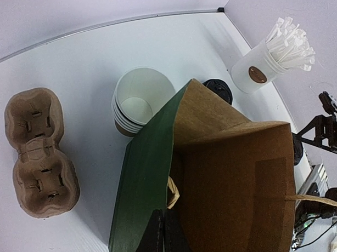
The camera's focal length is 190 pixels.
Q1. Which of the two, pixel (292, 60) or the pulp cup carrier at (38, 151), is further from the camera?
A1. Pixel (292, 60).

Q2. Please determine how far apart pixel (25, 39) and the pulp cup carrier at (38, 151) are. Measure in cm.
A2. 30.5 centimeters.

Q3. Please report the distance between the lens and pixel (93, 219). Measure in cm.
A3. 30.0 centimeters.

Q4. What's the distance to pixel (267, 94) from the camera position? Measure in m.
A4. 0.561 meters.

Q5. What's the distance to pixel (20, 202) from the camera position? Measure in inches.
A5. 8.1 inches.

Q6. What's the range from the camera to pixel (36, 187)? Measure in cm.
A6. 24.8 centimeters.

